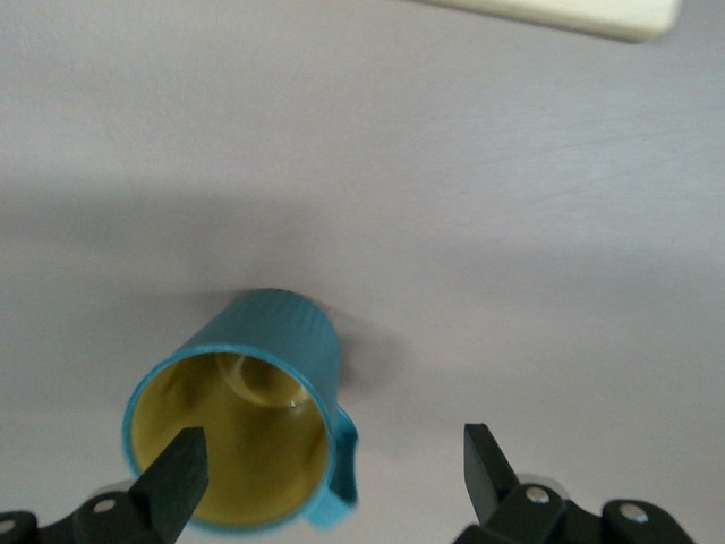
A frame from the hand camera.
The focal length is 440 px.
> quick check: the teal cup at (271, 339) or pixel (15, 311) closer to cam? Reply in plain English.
The teal cup at (271, 339) is the nearer one.
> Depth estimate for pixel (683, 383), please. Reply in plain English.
That's 25.5 cm.
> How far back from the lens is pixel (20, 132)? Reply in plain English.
About 23.4 cm.
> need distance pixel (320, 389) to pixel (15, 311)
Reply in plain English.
20.3 cm or so.
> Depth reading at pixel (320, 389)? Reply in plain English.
Pixel (320, 389) sits about 17.8 cm away.
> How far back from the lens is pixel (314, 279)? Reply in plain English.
Pixel (314, 279) sits about 24.6 cm away.
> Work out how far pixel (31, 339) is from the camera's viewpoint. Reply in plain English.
Looks like 25.7 cm.
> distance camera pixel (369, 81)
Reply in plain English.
About 22.6 cm from the camera.
